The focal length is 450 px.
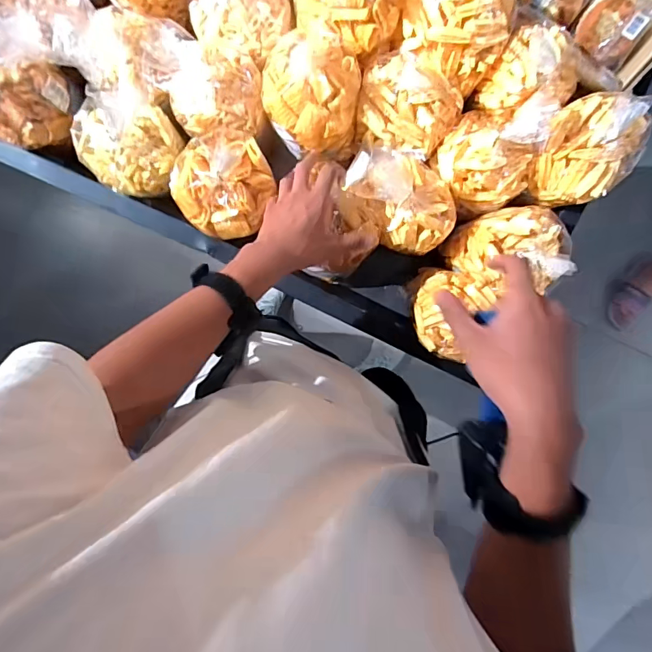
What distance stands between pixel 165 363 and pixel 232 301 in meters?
0.091

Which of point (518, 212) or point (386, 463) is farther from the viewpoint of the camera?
point (518, 212)

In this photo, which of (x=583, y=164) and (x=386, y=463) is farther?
(x=583, y=164)

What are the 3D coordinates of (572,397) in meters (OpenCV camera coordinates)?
(0.186, 0.054, 0.342)

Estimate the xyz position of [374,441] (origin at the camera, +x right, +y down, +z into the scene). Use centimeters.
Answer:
(4.3, 10.3, 40.3)

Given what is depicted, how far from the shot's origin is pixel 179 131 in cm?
60.7

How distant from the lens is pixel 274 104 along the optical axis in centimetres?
56.0

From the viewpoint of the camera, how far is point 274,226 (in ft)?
1.638

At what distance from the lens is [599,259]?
5.072ft

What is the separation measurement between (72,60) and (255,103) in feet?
0.697

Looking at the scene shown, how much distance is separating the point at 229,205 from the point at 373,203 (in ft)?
0.610

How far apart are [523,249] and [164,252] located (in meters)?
1.229

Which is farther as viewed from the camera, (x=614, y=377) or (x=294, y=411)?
(x=614, y=377)

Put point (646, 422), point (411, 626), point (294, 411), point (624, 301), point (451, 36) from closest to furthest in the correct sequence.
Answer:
point (411, 626) → point (294, 411) → point (451, 36) → point (624, 301) → point (646, 422)

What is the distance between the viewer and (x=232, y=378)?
0.498 m

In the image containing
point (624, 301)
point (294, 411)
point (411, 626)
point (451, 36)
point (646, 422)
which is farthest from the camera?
point (646, 422)

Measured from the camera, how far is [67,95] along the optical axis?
60.6 cm

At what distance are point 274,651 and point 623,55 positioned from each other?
79.3cm

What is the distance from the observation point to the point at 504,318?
0.340 meters

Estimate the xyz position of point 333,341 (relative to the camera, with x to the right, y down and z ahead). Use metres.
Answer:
(0.024, 0.049, 1.434)

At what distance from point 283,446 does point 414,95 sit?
457 millimetres

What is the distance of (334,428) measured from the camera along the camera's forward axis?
1.259ft

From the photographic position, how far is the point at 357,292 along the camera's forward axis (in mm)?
752
